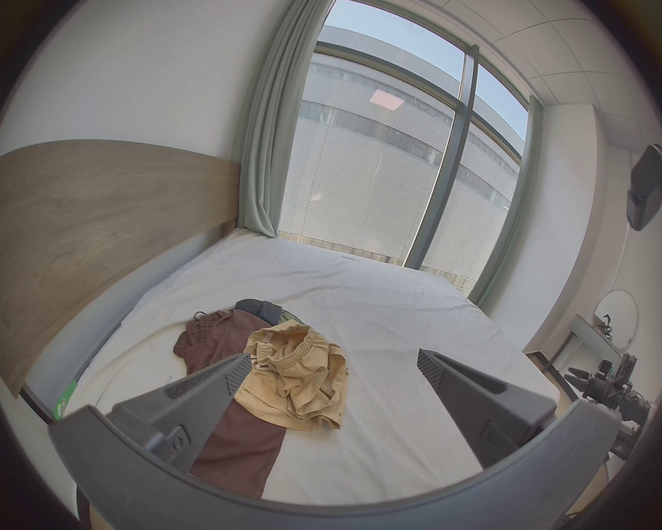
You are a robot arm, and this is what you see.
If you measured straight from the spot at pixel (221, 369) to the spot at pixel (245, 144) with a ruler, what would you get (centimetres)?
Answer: 133.7
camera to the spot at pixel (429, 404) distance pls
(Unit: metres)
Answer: 0.396
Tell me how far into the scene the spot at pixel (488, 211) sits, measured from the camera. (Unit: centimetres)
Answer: 145.4
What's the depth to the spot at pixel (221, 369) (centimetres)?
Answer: 6.9
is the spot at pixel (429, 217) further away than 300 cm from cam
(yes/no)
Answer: No
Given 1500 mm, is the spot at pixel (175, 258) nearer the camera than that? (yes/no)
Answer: Yes
